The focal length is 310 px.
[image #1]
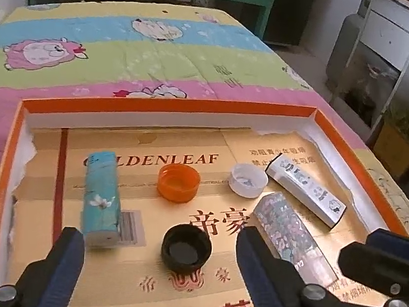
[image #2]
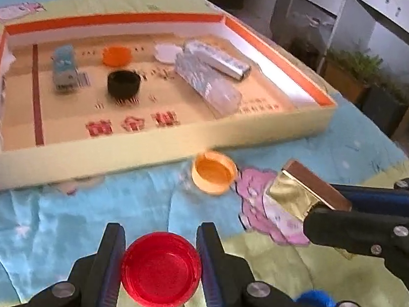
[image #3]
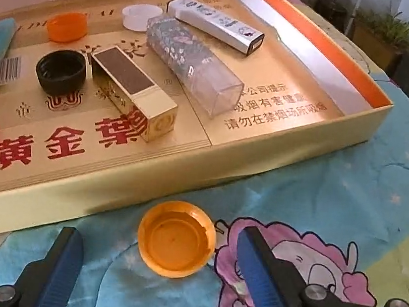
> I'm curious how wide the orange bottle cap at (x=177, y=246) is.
31mm wide.
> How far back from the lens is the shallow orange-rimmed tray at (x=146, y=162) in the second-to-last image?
I'd say 209mm.
